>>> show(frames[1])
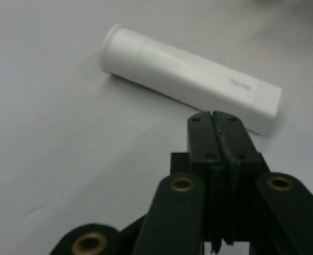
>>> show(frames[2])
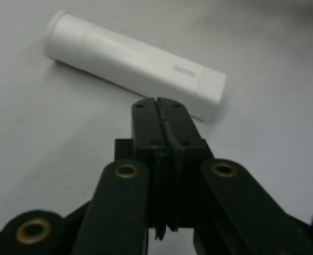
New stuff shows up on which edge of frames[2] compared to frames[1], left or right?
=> right
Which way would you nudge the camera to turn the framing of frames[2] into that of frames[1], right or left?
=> left
